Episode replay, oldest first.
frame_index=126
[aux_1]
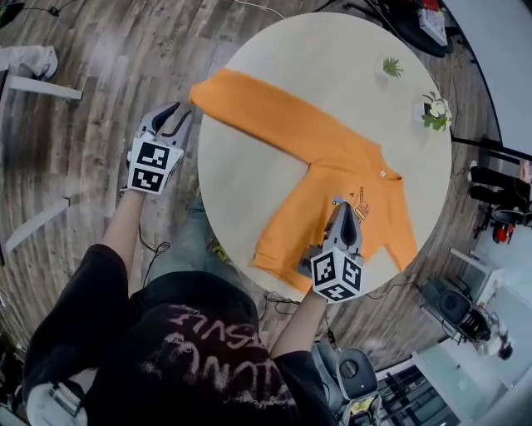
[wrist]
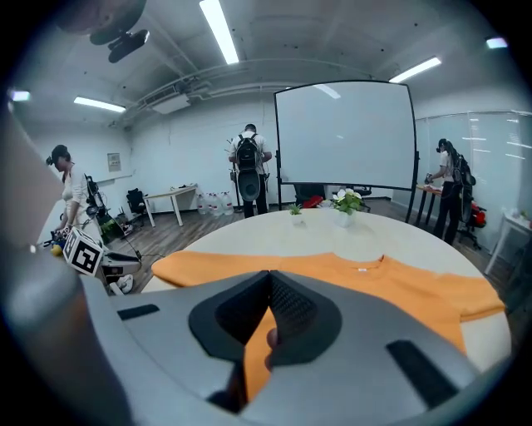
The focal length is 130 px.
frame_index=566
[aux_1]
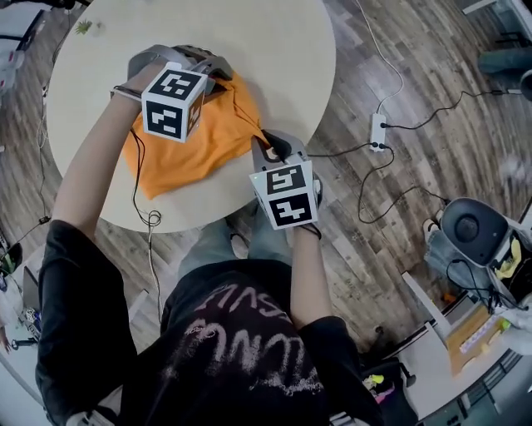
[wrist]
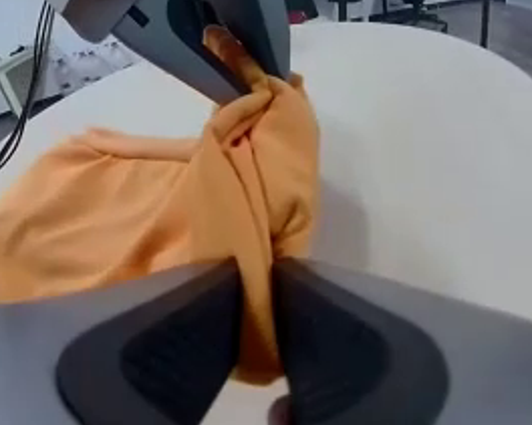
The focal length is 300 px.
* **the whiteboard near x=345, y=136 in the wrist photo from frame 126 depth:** 0.83 metres
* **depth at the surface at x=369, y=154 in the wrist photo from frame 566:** 0.33 metres
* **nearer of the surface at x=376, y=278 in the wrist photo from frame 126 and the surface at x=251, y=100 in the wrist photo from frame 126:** the surface at x=376, y=278 in the wrist photo from frame 126
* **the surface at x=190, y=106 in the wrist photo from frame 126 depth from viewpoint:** 2.43 metres
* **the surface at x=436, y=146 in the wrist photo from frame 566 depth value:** 0.31 metres
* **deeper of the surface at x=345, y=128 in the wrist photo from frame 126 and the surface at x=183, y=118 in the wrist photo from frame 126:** the surface at x=183, y=118 in the wrist photo from frame 126
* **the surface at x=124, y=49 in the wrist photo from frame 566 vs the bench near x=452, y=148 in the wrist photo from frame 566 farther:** the surface at x=124, y=49 in the wrist photo from frame 566
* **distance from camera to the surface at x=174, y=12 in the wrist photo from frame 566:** 0.14 metres
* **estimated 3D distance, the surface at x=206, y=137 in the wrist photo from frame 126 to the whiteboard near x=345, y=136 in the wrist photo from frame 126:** 3.16 metres
